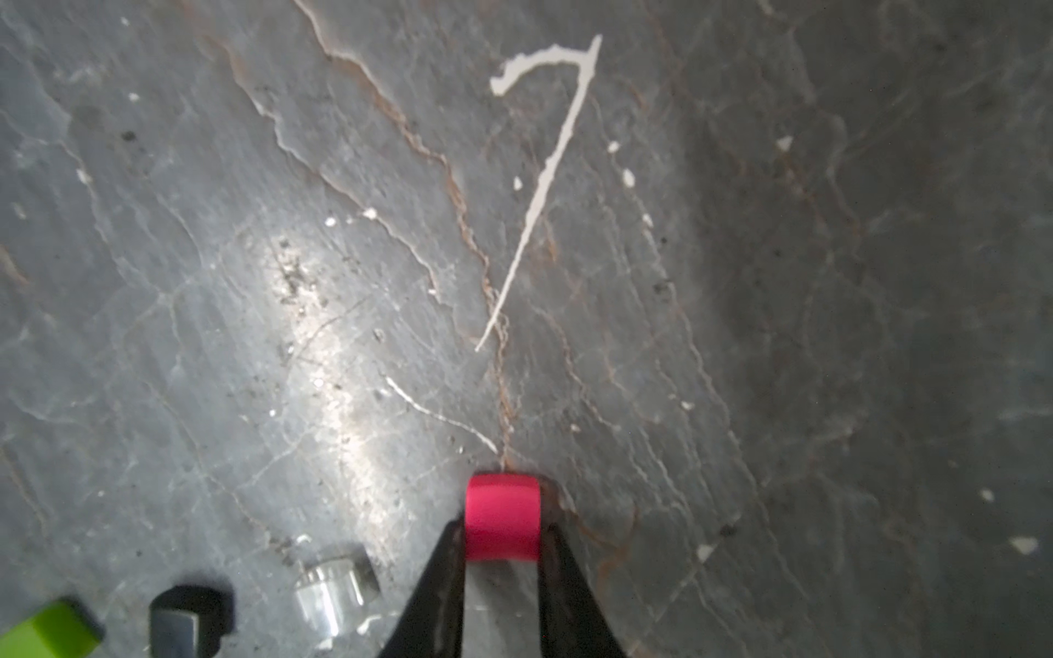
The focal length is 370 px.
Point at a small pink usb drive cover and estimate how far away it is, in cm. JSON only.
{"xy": [501, 518], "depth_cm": 8.8}
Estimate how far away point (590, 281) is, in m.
0.09
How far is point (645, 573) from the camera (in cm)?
9.7
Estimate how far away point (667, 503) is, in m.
0.09
